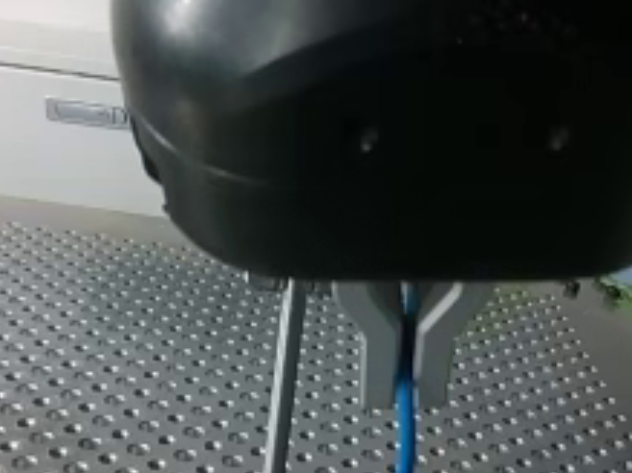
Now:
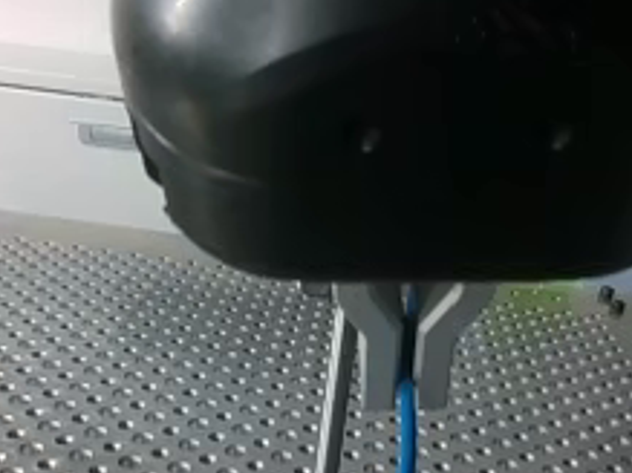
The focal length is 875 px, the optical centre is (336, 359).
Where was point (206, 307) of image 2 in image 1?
[169, 289]
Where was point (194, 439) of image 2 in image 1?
[154, 421]
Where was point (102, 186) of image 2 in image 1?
[69, 163]
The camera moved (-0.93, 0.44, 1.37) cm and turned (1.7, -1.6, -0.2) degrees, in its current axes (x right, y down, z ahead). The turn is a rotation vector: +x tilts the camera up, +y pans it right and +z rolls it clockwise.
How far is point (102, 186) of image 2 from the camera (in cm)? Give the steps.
Match in image 1: (69, 163)
Lens distortion: small
With the camera's turn undone = (69, 163) rotated by (-1.7, 1.6, 0.2) degrees = (98, 191)
Shift in y = 191 − 186 = 5 px, too small to triangulate
Depth by eye ≈ 111.0 cm
